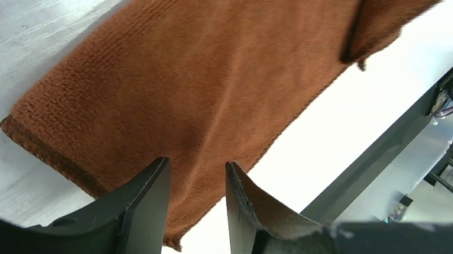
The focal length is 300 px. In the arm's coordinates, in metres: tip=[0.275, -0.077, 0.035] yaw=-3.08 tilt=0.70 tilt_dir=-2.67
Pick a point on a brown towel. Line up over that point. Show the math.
Brown towel: at (201, 71)
Going straight down, the gripper lands at: (178, 149)
Offset right in the picture ≈ 0.015 m
Offset up in the picture ≈ 0.040 m
Picture right, in the arm's axes = (cos(yaw), sin(yaw)) = (cos(-3.08), sin(-3.08)) = (-0.998, -0.062)
Picture up, in the arm's axes = (-sin(yaw), cos(yaw)) = (0.062, -0.998)
Move = offset right × picture right + offset up × picture up = 0.015 × (-0.998, -0.062) + 0.040 × (0.062, -0.998) = (-0.012, -0.041) m
Target = tip + move = (0.275, -0.077) + (-0.012, -0.041) = (0.263, -0.118) m
Length of the move = √((-0.012)² + (-0.041)²) = 0.043 m
Lined up already (within 0.02 m)? 0.043 ≥ 0.02, so no
